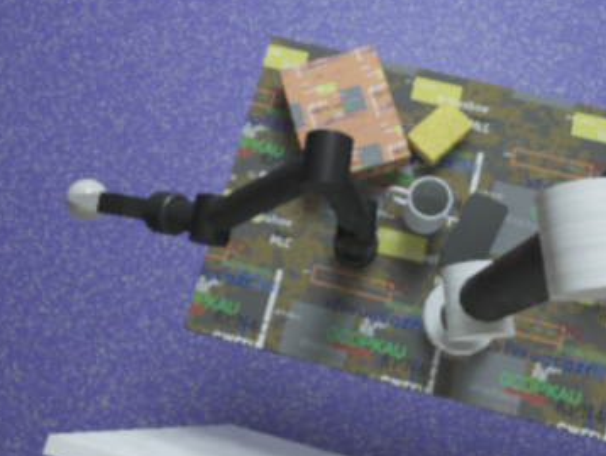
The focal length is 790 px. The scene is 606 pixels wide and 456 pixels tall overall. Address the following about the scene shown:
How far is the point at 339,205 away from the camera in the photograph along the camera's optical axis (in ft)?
3.306

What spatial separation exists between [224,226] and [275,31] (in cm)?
154.8

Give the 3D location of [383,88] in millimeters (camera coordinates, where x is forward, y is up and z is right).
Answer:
(1341, 238, 138)

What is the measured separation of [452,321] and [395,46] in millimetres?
1523

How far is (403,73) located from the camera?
141.2cm

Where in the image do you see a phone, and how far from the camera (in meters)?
(474, 231), 1.330 meters

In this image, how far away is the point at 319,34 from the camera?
2.467m

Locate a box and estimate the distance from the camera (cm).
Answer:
[349, 107], 133.7 cm

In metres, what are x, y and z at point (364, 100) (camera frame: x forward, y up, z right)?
(1.338, 0.217, 0.106)

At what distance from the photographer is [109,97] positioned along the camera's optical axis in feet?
8.065

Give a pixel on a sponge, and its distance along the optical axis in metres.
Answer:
(439, 133), 1.340 metres

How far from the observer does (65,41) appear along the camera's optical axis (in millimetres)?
2512

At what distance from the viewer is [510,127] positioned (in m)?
1.377

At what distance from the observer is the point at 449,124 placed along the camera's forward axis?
134.2 centimetres

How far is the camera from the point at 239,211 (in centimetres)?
101.8

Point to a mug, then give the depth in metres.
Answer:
(425, 202), 1.351 metres

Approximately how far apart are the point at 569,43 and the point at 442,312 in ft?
4.919
